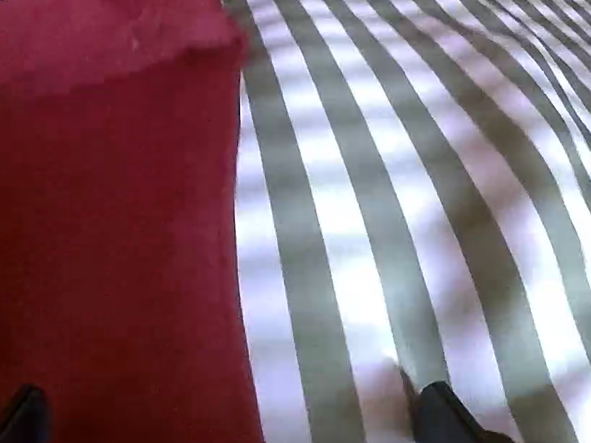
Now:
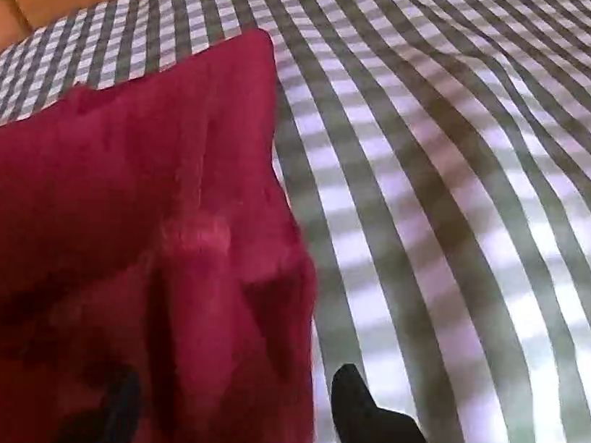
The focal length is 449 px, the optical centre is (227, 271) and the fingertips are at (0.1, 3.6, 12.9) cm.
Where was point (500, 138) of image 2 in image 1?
[548, 140]
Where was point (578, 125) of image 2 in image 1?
out of view
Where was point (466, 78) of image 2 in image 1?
[502, 58]
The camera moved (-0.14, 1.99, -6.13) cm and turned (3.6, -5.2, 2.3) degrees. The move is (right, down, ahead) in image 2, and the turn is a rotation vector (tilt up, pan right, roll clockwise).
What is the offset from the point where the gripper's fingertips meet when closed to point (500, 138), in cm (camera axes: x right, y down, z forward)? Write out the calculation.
Match in image 1: (548, 140)
Lens distortion: too large to triangulate
Estimated depth ≈ 18.2 cm
Right of the camera ≈ 13.2 cm
Down from the camera ≈ -6.5 cm
From the fingertips = (right, down, depth) - fingertips = (13.2, -6.5, 18.2) - (0.1, 3.6, 12.9) = (13.1, -10.1, 5.3) cm
If I closed now, would that point be between the fingertips? no
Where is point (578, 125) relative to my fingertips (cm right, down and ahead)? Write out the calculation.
Match in image 1: out of view, so can't triangulate
Estimated depth ≈ 19.1 cm
Right of the camera ≈ 20.4 cm
Down from the camera ≈ -8.5 cm
From the fingertips = (right, down, depth) - fingertips = (20.4, -8.5, 19.1) - (0.1, 3.6, 12.9) = (20.3, -12.1, 6.2) cm
If I closed now, would that point be between the fingertips? no
